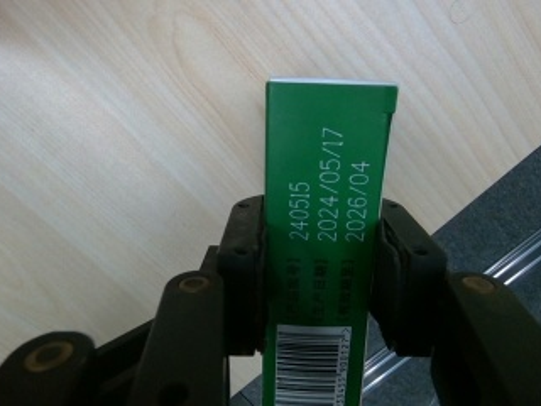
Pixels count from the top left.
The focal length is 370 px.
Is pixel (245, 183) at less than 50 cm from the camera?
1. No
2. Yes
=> 2. Yes
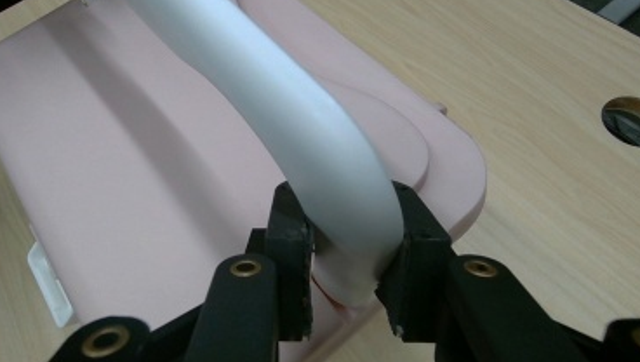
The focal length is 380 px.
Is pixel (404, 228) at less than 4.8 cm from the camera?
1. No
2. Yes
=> 1. No
